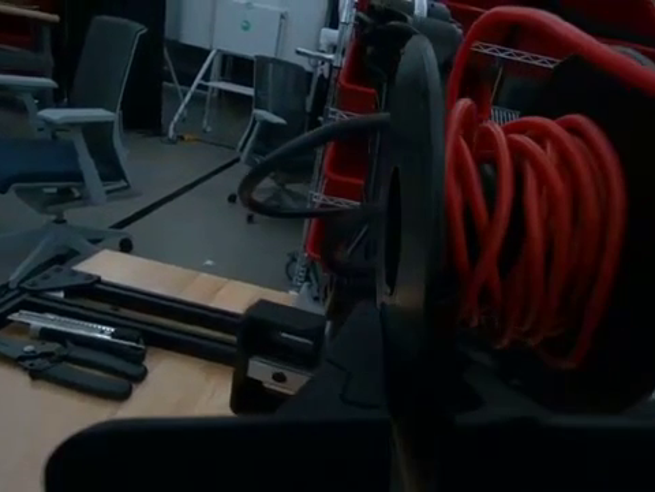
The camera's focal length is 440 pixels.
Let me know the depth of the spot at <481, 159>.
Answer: ~89 millimetres
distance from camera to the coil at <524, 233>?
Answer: ~82 millimetres
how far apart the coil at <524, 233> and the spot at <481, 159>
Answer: ~18 millimetres
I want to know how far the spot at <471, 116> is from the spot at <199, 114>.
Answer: ~5058 millimetres
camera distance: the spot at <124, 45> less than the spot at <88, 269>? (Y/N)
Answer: N
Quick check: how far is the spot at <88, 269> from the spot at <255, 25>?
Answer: ~4338 millimetres
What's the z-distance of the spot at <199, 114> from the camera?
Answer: ~4760 millimetres
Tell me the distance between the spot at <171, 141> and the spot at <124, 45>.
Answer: ~2770 millimetres
